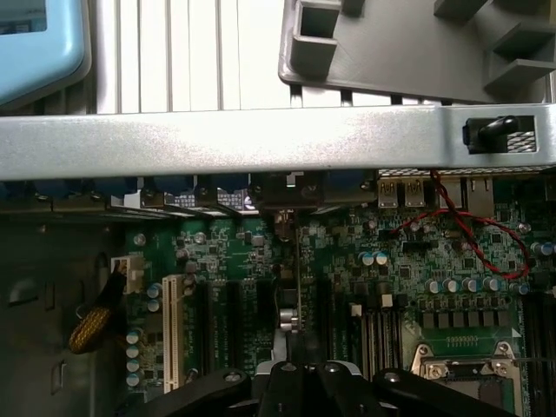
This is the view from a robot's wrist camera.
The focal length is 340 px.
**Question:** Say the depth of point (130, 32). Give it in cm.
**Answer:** Around 26.3 centimetres.

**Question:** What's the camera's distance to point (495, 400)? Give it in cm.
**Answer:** Around 23.1 centimetres.

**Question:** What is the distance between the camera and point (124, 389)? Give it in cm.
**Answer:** Around 22.9 centimetres.

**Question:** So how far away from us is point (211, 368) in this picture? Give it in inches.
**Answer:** Around 9.1 inches.

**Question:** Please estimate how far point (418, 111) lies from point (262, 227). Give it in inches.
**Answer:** Around 6.3 inches.

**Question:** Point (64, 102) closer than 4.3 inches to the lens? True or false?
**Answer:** False.

